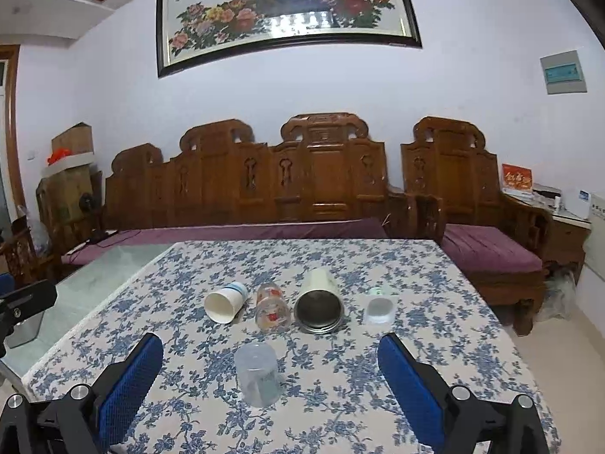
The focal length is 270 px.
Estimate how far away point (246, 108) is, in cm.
147.5
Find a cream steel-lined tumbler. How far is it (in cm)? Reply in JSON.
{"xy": [319, 302], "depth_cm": 48.9}
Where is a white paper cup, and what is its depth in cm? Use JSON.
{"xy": [225, 303], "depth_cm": 51.4}
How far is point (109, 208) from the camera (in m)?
1.899
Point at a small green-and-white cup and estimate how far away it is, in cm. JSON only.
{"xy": [380, 304], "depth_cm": 46.3}
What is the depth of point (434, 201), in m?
0.882
